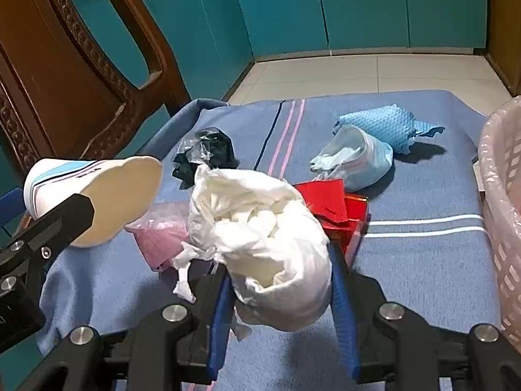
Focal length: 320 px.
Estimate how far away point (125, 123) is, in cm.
36.9
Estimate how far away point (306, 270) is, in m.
0.10
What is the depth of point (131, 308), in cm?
25.7
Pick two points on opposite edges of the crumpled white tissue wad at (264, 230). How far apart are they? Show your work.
Physical span ≈ 5.5 cm
Edge pixels: (241, 319), (278, 179)
Span in pixels = √((278 − 241)² + (319 − 179)²) = 145 px
